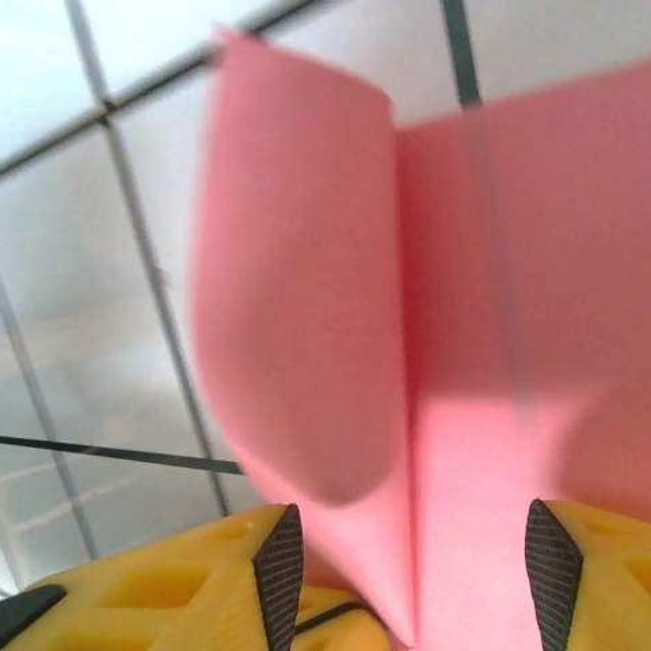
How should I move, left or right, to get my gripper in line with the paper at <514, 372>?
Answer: right
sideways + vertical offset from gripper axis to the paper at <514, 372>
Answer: right 1.8 cm; up 2.2 cm
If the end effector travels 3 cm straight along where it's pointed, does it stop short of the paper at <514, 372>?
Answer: no
